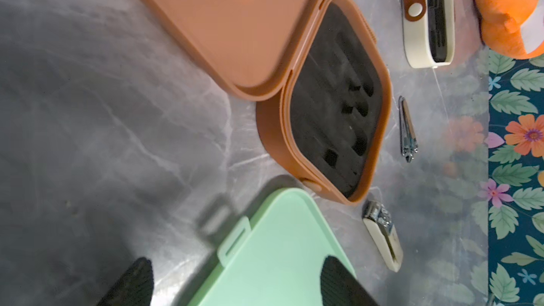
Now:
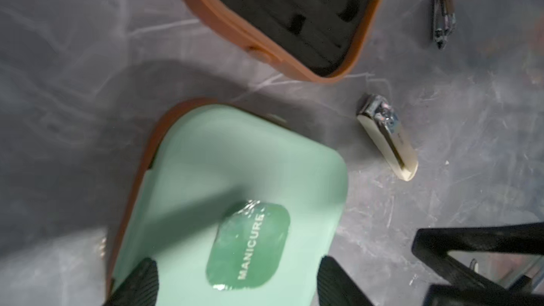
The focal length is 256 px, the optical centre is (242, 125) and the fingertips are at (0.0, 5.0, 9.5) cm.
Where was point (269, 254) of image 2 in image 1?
out of view
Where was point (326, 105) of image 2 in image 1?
[345, 212]
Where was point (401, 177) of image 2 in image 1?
[392, 268]
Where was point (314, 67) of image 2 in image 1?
[343, 191]
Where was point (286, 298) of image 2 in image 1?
out of view
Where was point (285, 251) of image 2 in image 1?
out of view
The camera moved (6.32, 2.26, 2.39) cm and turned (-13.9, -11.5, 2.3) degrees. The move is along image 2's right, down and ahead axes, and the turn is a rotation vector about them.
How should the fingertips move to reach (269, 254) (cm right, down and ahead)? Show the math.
Same point in image 1: out of view, so can't triangulate
Estimated depth ≈ 12.3 cm
Right of the camera ≈ 1.3 cm
Down from the camera ≈ 5.8 cm
Offset = (right, down, depth) - fingertips = (1.3, 5.8, 12.3) - (0.0, 5.0, 9.5) = (1.3, 0.8, 2.8) cm
If I closed now, would that point be between the fingertips? no
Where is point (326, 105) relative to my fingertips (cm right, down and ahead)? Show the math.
Same point in image 1: (345, 212)
Lens distortion: small
Corrected for the turn = (345, 212) rotated by (13.9, 11.5, -2.3) degrees = (406, 147)
Parallax in x = 406 - 326 = 80 px
Pixels from centre = 406 - 242 = 164 px
Depth = (focal length · move right - pixels from centre · move ahead) / parallax = (256 · 6.32 - 164 · 2.39) / 80 = (1617.92 - 391.96) / 80 = 1225.96 / 80 = 15.3 cm
Right of the camera = (x - centre x) · depth / focal length = (326 - 242) · 15.3 / 256 = 5.0 cm
Down from the camera = (y - centre y) · depth / focal length = (105 - 125) · 15.3 / 256 = -1.2 cm
Offset = (right, down, depth) - fingertips = (5.0, -1.2, 15.3) - (0.0, 5.0, 9.5) = (5.0, -6.2, 5.8) cm
If I closed now, would that point be between the fingertips? no
